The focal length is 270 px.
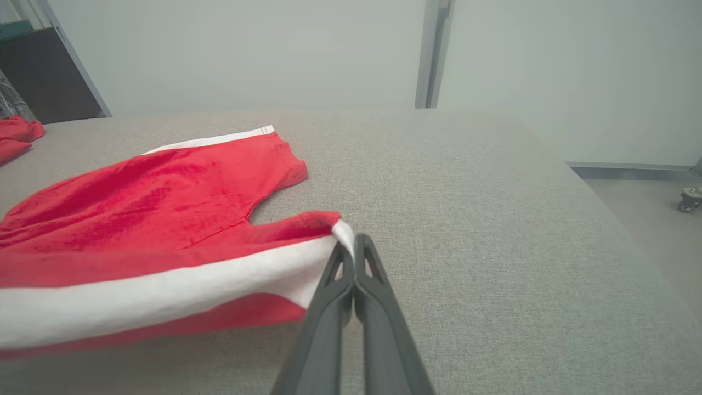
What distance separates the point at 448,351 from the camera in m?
0.181

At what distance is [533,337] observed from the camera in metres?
0.184

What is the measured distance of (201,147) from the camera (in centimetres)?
33.9

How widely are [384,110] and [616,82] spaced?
0.702m

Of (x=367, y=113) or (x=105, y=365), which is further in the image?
(x=367, y=113)

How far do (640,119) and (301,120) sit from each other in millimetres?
979

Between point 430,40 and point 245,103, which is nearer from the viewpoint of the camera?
point 430,40

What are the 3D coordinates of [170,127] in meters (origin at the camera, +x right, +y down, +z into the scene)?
(-0.290, -0.149, 0.428)

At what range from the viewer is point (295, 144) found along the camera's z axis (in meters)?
0.371

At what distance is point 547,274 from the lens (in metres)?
0.220

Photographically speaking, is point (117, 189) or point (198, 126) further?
point (198, 126)

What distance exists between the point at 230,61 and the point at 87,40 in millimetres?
383

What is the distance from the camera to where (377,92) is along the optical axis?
29.35 inches

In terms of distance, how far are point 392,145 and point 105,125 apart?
495 mm

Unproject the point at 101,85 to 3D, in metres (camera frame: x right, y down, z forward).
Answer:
(-0.726, -0.393, 0.757)

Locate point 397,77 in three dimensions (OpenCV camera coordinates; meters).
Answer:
(0.124, -0.381, 0.716)

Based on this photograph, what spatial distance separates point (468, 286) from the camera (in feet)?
0.704

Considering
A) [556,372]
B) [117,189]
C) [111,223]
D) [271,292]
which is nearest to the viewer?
[271,292]

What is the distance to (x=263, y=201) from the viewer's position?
28.3 centimetres

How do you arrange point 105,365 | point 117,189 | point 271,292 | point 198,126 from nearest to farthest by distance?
point 271,292 → point 105,365 → point 117,189 → point 198,126

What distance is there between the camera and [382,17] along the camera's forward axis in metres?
0.627

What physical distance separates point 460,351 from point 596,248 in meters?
0.173

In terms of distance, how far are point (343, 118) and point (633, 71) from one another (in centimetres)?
80.4
